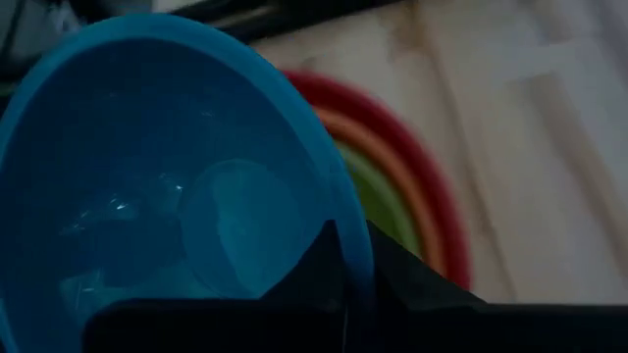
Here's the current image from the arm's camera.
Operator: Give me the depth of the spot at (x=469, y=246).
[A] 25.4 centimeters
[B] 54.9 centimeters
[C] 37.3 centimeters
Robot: [A]
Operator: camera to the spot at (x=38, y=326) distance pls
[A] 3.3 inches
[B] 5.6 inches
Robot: [B]
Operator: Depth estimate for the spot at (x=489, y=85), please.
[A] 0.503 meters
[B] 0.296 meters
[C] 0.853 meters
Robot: [B]
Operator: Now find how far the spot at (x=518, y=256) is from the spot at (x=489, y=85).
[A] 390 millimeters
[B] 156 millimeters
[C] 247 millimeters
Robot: [B]
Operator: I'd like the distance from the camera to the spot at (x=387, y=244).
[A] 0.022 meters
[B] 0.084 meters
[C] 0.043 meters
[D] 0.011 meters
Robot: [B]
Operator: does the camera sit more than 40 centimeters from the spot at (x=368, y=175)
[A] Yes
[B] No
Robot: [B]
